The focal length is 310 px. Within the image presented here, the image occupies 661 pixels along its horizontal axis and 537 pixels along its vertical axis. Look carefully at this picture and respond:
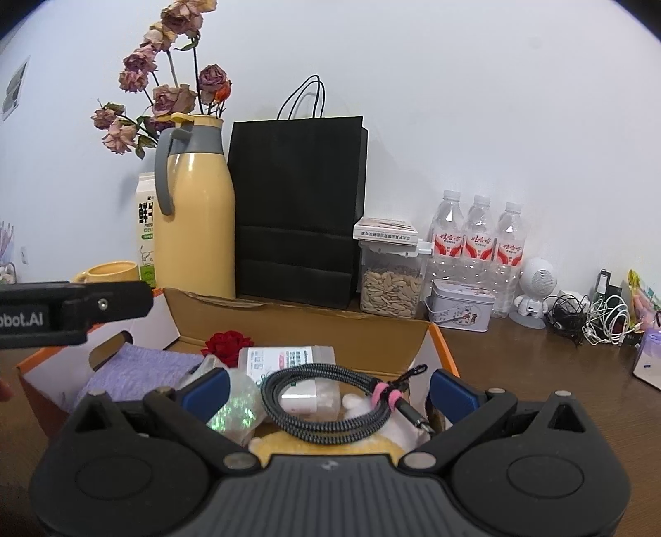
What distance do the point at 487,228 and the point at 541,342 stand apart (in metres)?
0.235

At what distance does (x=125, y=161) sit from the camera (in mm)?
665

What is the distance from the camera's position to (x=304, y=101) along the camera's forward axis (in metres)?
0.537

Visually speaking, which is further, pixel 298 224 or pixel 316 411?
pixel 298 224

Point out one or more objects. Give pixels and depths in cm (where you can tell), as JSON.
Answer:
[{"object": "cloth", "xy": [141, 368], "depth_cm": 23.1}, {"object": "coiled braided cable", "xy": [331, 403]}, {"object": "glittery wrapper", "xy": [236, 411], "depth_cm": 18.1}, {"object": "box", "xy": [310, 329], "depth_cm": 33.0}, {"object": "white pack", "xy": [289, 359], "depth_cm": 25.2}]

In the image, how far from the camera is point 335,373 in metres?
0.233

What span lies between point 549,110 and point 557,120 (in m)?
0.027

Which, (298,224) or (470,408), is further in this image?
(298,224)

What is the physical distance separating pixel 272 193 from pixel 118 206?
1.835ft

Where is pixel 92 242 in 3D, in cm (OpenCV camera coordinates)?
(-78.3, -18.2, 77.4)

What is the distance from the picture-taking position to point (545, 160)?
0.468 meters

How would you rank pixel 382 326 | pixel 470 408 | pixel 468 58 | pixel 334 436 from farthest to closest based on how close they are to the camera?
pixel 468 58 > pixel 382 326 > pixel 334 436 > pixel 470 408

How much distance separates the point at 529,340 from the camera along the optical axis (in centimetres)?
44.8

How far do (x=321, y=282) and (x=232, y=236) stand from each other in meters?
0.168

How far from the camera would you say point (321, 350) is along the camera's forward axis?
0.264 metres

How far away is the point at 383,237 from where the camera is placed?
1.455 ft

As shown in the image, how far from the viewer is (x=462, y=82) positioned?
0.459m

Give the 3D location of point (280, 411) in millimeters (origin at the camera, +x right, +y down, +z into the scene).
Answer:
(-31, 70, 178)
